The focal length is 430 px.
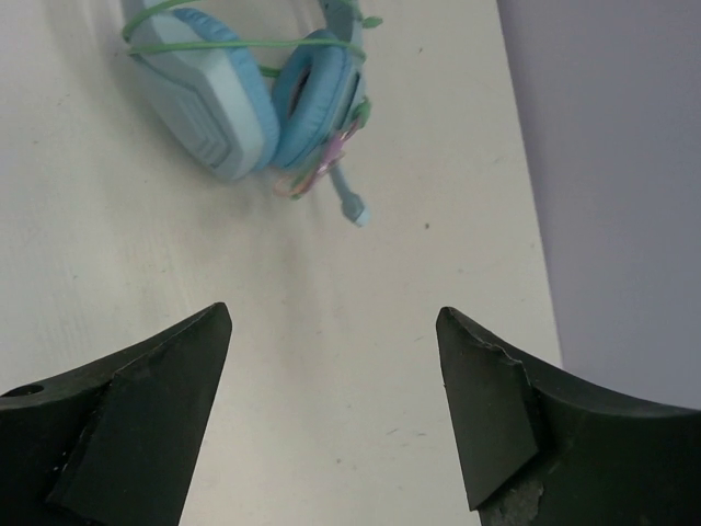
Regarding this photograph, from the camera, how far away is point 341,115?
12.92 inches

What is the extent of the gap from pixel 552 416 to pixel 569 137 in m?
0.583

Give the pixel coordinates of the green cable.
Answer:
[285,44]

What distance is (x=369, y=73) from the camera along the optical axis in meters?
0.454

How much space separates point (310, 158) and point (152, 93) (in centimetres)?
11.5

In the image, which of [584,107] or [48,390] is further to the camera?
[584,107]

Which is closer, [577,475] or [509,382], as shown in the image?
[577,475]

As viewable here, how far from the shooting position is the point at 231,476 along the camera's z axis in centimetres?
35.7

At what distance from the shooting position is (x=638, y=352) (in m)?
0.554

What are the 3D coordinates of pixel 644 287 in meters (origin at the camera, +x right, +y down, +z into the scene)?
(0.366, 0.023, 0.529)

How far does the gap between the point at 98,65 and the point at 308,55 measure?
0.515 feet

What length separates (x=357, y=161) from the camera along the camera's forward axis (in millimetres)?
444

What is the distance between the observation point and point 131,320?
1.051 ft

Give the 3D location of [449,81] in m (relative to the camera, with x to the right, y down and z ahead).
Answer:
(0.122, -0.232, 0.526)

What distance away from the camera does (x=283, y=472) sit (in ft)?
1.255

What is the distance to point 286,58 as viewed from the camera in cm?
39.7

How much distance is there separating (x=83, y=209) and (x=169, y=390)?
0.868 feet

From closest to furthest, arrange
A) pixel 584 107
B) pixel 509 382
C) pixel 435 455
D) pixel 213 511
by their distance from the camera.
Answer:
1. pixel 509 382
2. pixel 213 511
3. pixel 435 455
4. pixel 584 107
